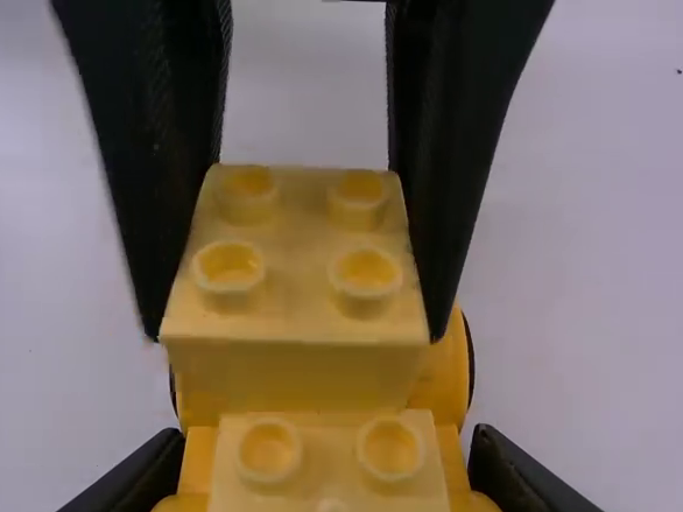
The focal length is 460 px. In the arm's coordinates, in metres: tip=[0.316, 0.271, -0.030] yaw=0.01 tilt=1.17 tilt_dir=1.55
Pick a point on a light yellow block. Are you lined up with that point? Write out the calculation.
Light yellow block: pixel (338, 486)
Spot straight below the gripper: (326, 452)
Error right in the image ≈ -0.001 m
Error up in the image ≈ -0.017 m
Image right, in the arm's axes = (cos(yaw), sin(yaw)) = (cos(0.01), sin(0.01)) = (1.000, 0.010)
Image up, in the arm's axes = (-sin(yaw), cos(yaw)) = (-0.010, 1.000)
Move = error right × image right + error up × image up = -0.001 × (1.000, 0.010) + (-0.017) × (-0.010, 1.000) = (-0.001, -0.017) m
New position = tip + move = (0.316, 0.271) + (-0.001, -0.017) = (0.315, 0.254) m
Length of the move = √((-0.001)² + (-0.017)²) = 0.017 m
Lined up (within 0.02 m)? 0.017 < 0.02, so yes
